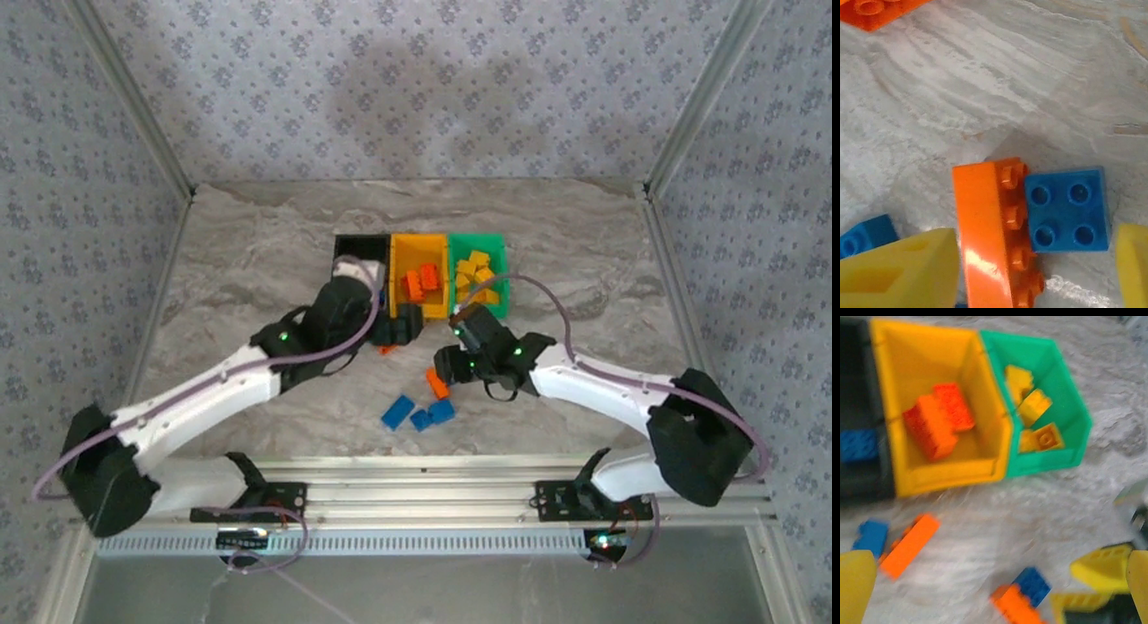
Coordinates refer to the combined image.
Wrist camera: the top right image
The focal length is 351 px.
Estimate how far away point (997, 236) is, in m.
0.14
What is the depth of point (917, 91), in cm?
18.5
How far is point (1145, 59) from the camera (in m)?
0.15
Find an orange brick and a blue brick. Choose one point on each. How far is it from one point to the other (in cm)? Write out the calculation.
Orange brick: at (990, 240), depth ≈ 13.6 cm
Blue brick: at (1068, 209), depth ≈ 13.8 cm
Gap across the image ≈ 3.3 cm
Depth gap = 13.8 - 13.6 = 0.2 cm
Distance = √(gap across the image² + depth gap²) = √(3.3² + 0.2²) = 3.3 cm
